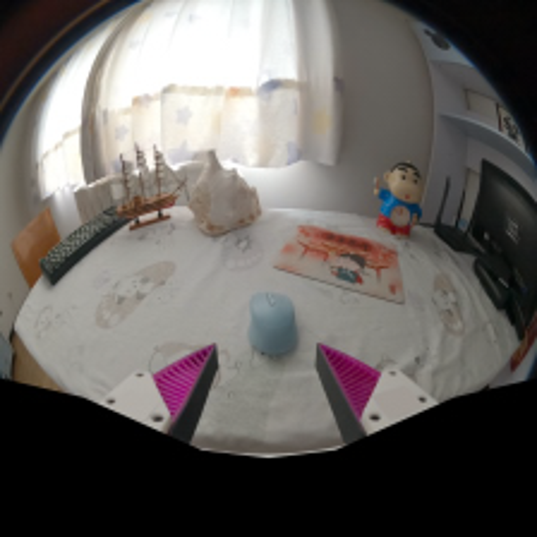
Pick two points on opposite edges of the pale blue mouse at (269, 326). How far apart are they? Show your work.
Actual size ≈ 5.6 cm
Endpoints: (250, 326), (296, 326)
Size in pixels = 296 − 250 = 46 px
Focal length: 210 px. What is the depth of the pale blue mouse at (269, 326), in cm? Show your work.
Depth = focal length × actual size / size in pixels = 210 × 5.6 / 46 = 25.6 cm
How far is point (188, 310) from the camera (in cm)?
29.7
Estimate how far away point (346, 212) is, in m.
0.83
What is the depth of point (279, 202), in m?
0.83
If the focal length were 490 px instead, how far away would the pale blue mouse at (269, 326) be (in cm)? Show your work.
Depth = focal length × actual size / size in pixels = 490 × 5.6 / 46 = 59.7 cm
